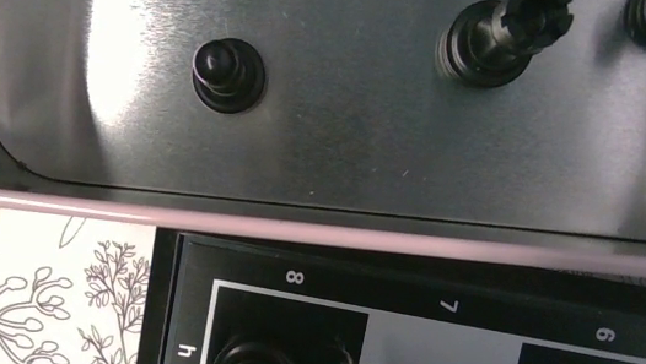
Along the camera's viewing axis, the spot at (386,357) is 10.9 cm out.
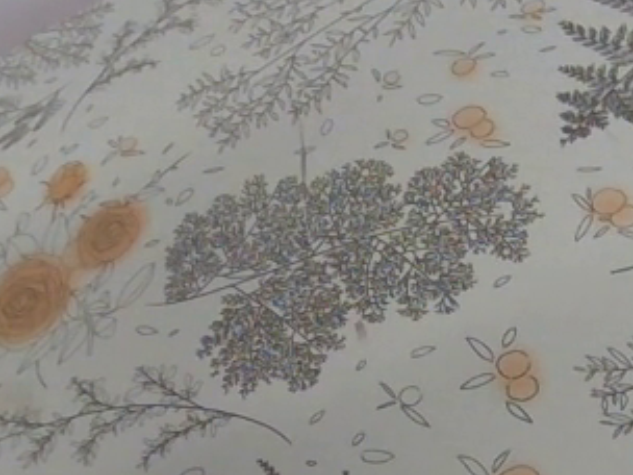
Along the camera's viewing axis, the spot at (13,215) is 37.0 cm out.
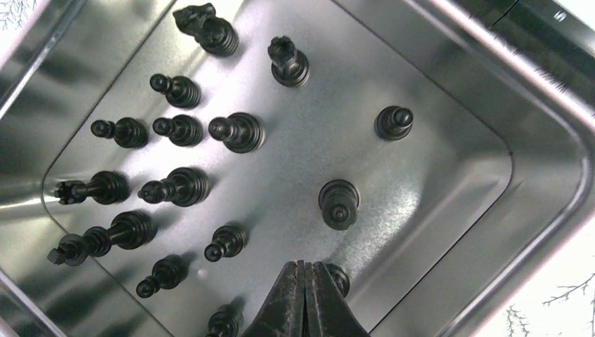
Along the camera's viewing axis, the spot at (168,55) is 15.8 cm out.
